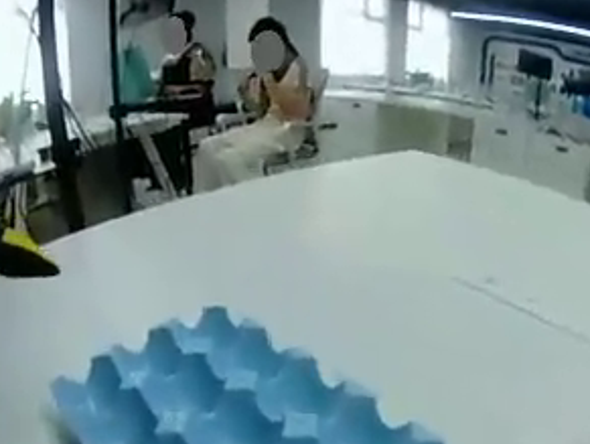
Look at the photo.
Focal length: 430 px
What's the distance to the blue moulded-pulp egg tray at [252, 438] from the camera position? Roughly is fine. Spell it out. twenty-one centimetres
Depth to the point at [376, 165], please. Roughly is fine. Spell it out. ninety-four centimetres
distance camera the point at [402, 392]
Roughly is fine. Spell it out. twenty-seven centimetres
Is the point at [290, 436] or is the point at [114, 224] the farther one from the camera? the point at [114, 224]
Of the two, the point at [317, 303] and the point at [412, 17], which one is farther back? the point at [412, 17]
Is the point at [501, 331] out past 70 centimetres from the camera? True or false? false
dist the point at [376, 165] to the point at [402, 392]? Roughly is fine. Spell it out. seventy-two centimetres
